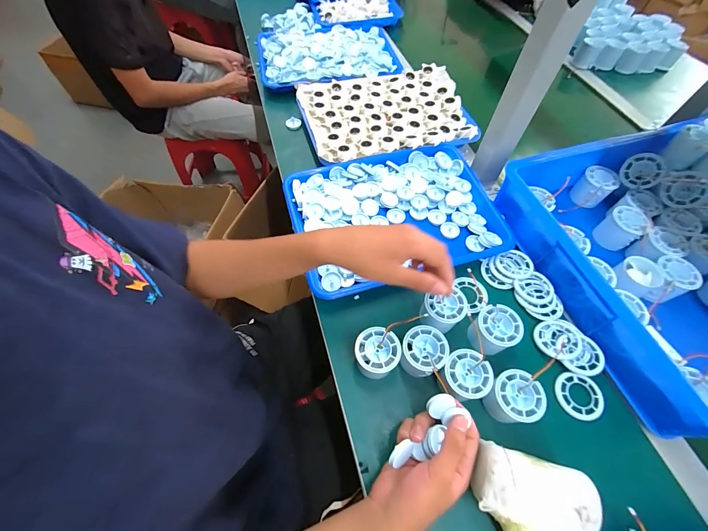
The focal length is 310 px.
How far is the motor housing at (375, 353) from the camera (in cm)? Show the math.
Edge pixels: (377, 326), (377, 379)
Actual size ~ 6.8 cm
Size in pixels = 379 - 326 = 53 px
Distance = focal length * actual size / size in pixels = 310 * 6.8 / 53 = 39.8 cm
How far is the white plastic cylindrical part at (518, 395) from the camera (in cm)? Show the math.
Edge pixels: (482, 399), (547, 399)
Actual size ~ 7.8 cm
Size in pixels = 547 - 482 = 65 px
Distance = focal length * actual size / size in pixels = 310 * 7.8 / 65 = 37.2 cm
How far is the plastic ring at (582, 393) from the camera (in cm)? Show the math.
Edge pixels: (555, 396), (603, 396)
Actual size ~ 6.2 cm
Size in pixels = 603 - 555 = 48 px
Distance = focal length * actual size / size in pixels = 310 * 6.2 / 48 = 40.0 cm
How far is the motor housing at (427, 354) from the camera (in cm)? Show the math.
Edge pixels: (424, 325), (424, 377)
Actual size ~ 6.7 cm
Size in pixels = 377 - 325 = 52 px
Distance = focal length * actual size / size in pixels = 310 * 6.7 / 52 = 39.9 cm
